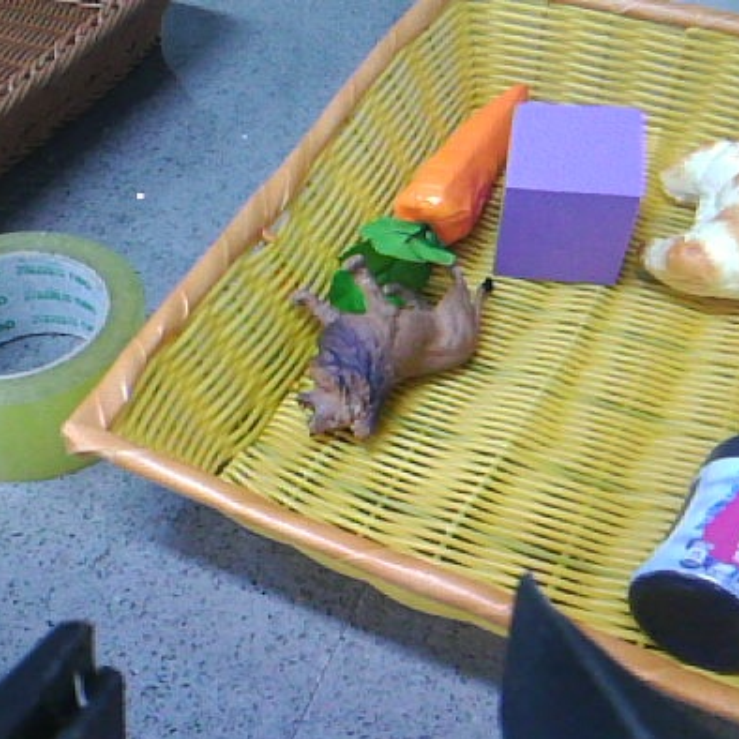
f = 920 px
The distance separating the tape seen at (x=0, y=295) and the ginger-like root seen at (x=383, y=346) is roughly 181 millimetres.
The length of the purple cube seen at (x=576, y=160) is about 83 millimetres.
From the image, the width of the purple cube seen at (x=576, y=160) is estimated at 59 millimetres.
